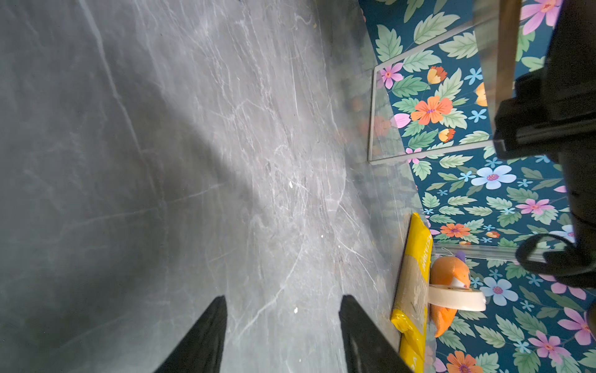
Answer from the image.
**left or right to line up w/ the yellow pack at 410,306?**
right

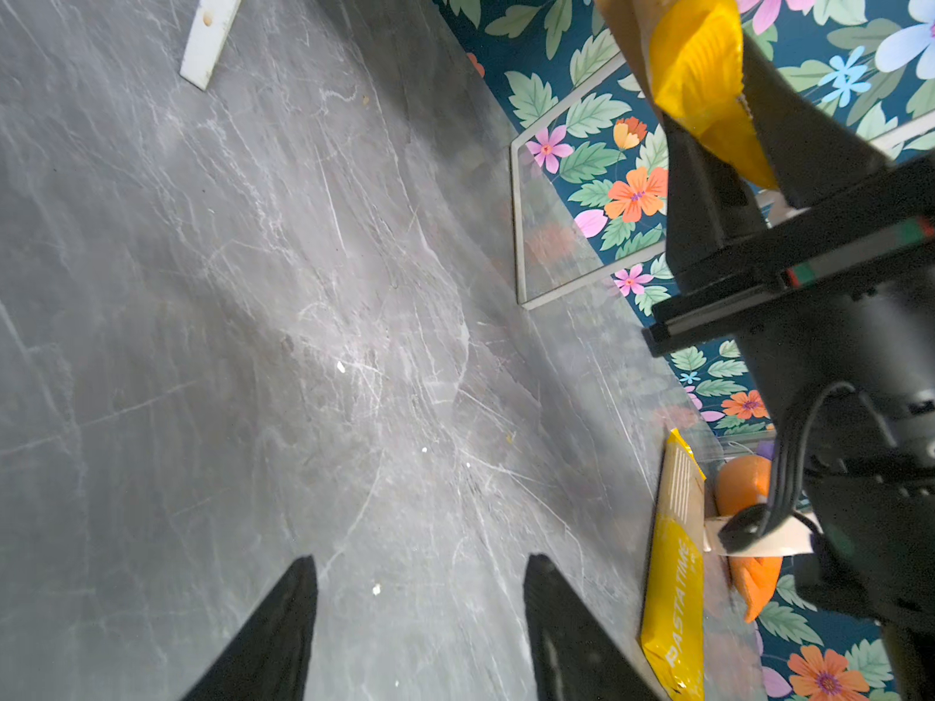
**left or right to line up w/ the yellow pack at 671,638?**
right

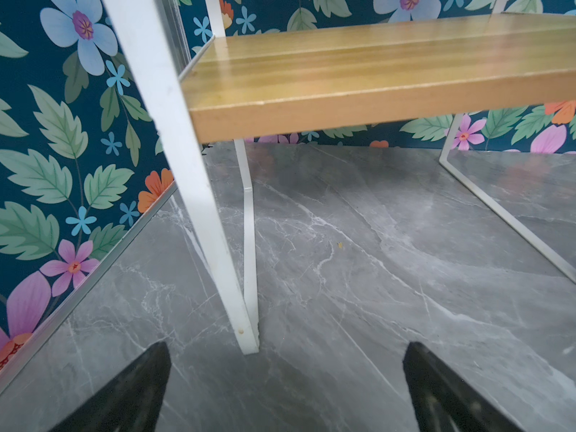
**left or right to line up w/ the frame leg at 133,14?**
left

